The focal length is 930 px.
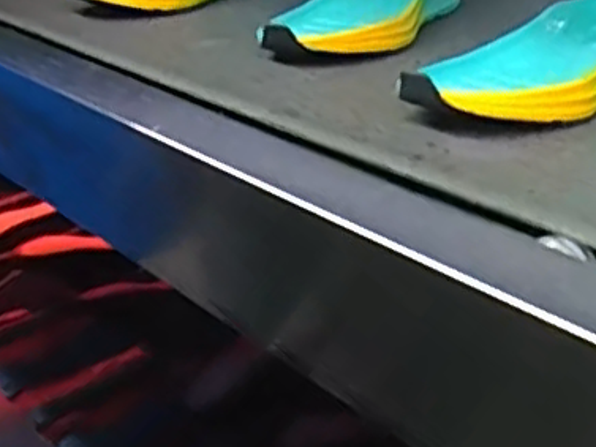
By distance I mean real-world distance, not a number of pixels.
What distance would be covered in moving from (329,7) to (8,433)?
26.18 inches

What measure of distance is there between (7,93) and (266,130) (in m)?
0.28

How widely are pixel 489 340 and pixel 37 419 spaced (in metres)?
0.63

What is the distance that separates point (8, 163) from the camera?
756 mm

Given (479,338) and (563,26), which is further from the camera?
(479,338)

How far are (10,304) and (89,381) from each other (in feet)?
0.89

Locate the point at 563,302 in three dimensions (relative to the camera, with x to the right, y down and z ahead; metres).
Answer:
(0.091, 0.027, 0.312)

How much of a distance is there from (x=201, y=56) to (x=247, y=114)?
0.14 m

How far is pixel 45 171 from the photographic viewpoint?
743 millimetres

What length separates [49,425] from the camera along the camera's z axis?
1.09 metres

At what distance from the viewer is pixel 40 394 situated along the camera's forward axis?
3.828ft

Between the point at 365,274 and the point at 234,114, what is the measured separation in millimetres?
216

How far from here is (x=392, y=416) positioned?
0.69m

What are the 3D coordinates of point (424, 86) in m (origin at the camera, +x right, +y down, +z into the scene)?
(0.063, -0.068, 0.463)

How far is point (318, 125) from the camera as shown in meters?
0.49

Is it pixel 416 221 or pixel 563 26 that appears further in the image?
pixel 563 26

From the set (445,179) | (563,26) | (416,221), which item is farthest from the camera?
(563,26)

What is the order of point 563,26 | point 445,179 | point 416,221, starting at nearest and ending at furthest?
point 416,221
point 445,179
point 563,26

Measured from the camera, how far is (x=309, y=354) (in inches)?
27.43

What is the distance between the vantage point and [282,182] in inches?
16.28

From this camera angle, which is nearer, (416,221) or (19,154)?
(416,221)

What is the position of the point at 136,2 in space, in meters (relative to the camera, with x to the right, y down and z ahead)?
(-0.123, -0.170, 0.735)

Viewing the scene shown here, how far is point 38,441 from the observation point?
1.07m
